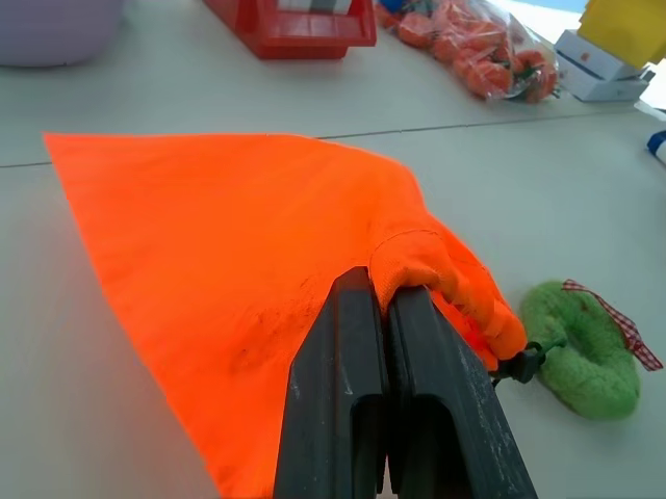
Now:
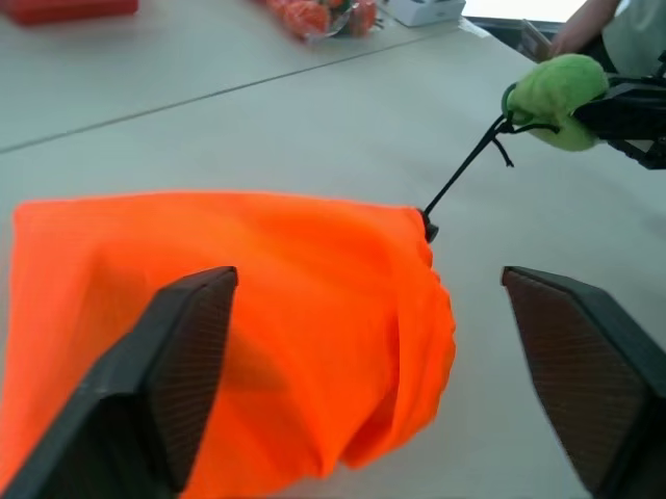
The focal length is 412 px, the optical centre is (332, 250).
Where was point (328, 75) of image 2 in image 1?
[502, 132]
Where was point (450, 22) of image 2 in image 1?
[627, 102]
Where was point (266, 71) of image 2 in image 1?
[446, 120]
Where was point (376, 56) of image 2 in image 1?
[549, 123]
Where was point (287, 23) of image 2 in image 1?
[470, 82]
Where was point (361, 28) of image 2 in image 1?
[538, 95]
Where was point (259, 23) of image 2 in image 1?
[442, 80]
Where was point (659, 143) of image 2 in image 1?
out of view
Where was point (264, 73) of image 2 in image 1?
[444, 121]
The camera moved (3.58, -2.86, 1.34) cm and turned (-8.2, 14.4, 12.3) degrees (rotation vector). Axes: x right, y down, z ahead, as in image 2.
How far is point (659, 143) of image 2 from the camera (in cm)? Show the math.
Match in image 1: out of view, so can't triangulate
Depth: about 23.9 cm
